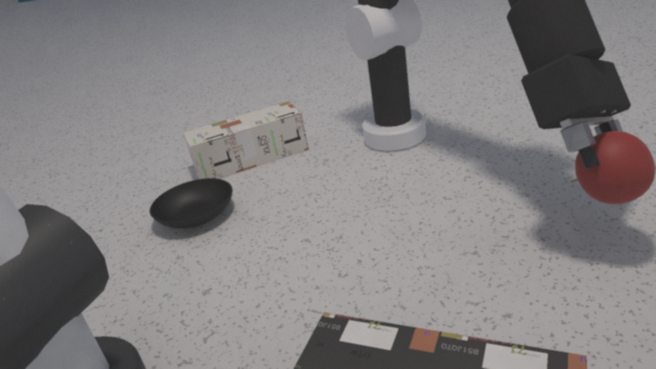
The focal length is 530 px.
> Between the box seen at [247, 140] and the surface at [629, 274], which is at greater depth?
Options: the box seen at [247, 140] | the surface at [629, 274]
the box seen at [247, 140]
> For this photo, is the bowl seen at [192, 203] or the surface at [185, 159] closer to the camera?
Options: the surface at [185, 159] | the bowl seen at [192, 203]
the bowl seen at [192, 203]
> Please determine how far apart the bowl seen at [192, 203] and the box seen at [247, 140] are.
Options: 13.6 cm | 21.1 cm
13.6 cm
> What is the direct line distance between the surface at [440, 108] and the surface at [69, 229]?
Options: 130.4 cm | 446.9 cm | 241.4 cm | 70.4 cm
70.4 cm
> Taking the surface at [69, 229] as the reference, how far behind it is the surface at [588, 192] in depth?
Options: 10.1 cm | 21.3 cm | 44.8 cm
10.1 cm
